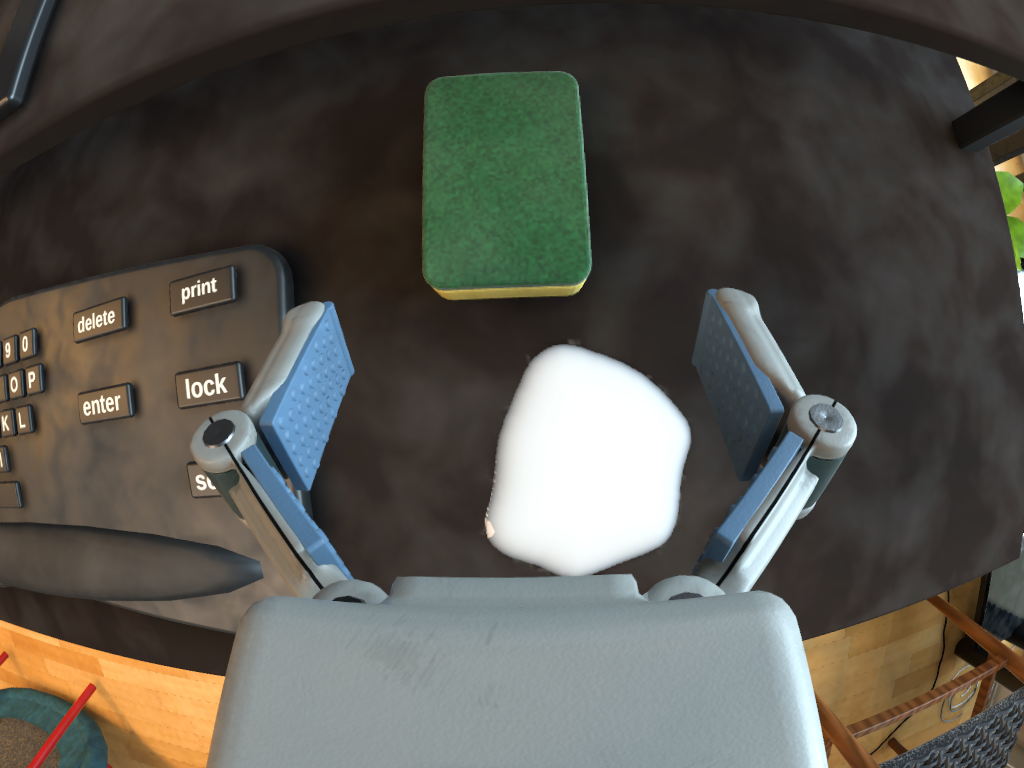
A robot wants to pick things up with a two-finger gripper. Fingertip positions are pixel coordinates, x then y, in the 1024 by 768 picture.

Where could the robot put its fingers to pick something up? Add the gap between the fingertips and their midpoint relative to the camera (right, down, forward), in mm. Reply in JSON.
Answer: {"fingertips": [[409, 198], [605, 189]], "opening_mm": 86, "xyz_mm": [-2, -84, 215]}

